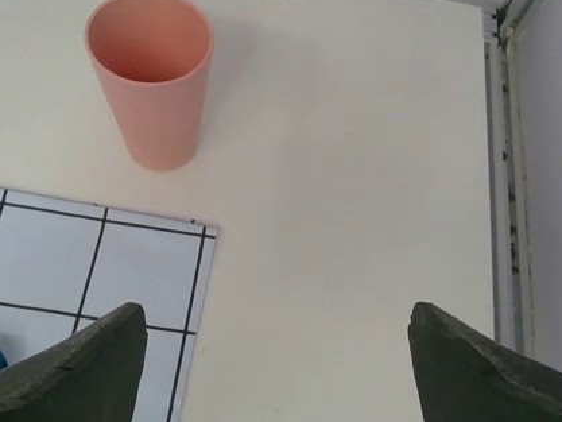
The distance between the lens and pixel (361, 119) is 53.2 cm.
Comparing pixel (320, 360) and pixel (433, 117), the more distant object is pixel (433, 117).
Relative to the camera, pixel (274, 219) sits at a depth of 46.5 cm.
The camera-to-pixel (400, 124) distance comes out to 53.6 cm.
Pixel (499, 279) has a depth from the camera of 48.6 cm.
